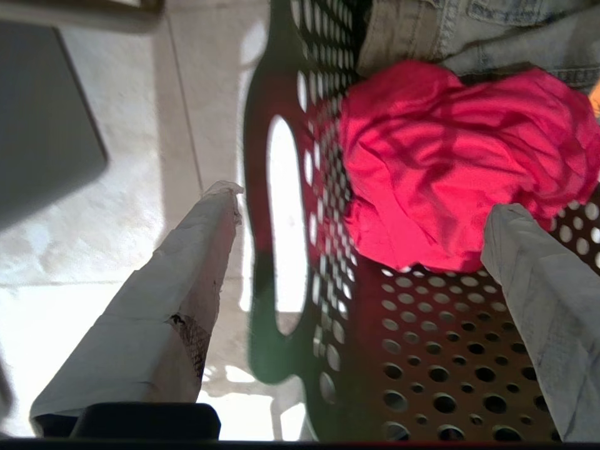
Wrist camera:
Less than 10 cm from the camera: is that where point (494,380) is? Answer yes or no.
No.
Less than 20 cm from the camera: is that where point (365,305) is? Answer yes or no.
No.
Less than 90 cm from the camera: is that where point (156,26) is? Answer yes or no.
Yes.
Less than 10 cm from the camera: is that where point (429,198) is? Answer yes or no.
No.
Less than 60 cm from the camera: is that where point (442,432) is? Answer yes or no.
Yes.
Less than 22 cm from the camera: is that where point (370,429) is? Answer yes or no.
No.
